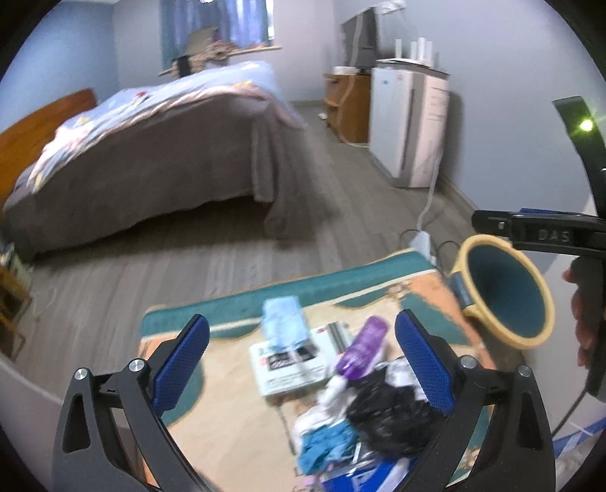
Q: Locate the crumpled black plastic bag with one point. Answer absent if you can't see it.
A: (x=389, y=412)
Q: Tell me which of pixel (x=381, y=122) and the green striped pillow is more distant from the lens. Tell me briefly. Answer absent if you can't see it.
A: absent
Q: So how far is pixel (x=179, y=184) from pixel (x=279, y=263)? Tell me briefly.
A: The distance is about 42.8 centimeters.
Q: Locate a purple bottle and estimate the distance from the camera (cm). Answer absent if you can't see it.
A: (x=362, y=347), 24.7 centimeters
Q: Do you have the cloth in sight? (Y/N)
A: Y
